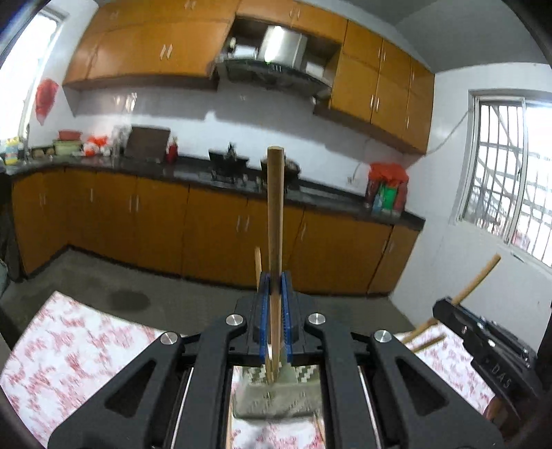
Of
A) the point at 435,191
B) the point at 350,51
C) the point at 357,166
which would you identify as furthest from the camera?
the point at 357,166

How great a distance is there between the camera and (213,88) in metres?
1.465

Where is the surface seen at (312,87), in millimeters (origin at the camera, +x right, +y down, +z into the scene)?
(286, -1043, 1371)

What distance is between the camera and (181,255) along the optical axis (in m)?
1.361

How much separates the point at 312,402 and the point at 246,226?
1.199 metres

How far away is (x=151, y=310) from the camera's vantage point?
1065 millimetres

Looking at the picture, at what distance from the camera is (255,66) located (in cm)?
115.5

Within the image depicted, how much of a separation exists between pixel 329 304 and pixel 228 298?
0.803 metres

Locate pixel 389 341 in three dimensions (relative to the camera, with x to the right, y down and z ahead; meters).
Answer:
(0.043, 0.044, 0.063)

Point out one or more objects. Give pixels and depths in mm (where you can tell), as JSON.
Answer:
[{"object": "pale green utensil holder", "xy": [272, 397], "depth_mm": 190}, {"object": "thin chopstick", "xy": [257, 266]}, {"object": "wooden chopstick", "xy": [276, 207], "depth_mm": 96}]

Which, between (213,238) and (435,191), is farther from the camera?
(435,191)

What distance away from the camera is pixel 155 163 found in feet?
4.809

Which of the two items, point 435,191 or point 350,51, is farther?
point 435,191

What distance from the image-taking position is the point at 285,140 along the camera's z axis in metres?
1.768

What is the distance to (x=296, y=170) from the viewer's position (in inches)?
59.34

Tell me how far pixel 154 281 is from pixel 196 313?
428mm

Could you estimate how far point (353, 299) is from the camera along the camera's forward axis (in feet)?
5.718

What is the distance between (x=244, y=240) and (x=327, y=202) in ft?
2.207
